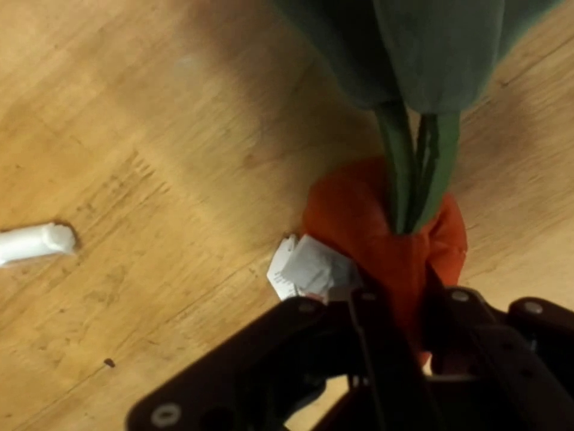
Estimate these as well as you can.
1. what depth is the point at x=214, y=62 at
About 17.5 cm.
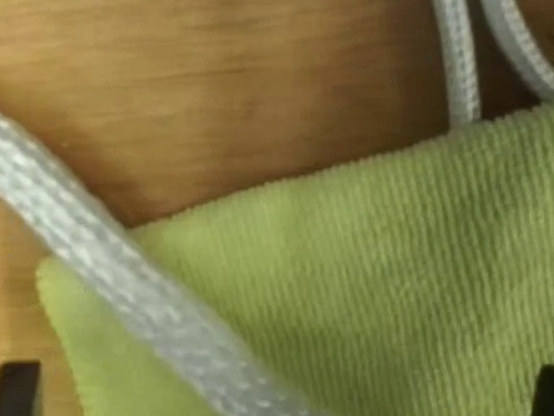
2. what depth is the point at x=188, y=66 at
About 18.9 cm.
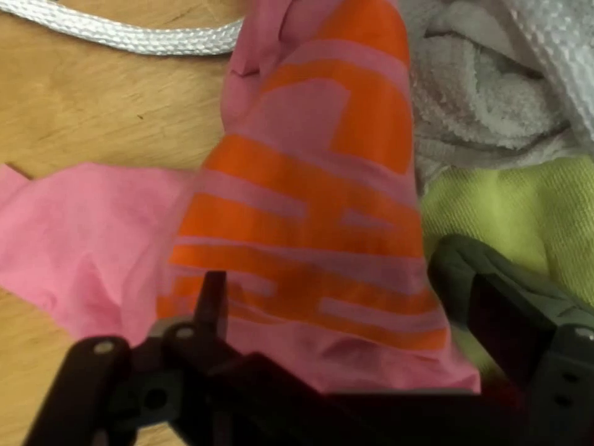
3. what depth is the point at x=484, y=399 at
About 9.8 cm.
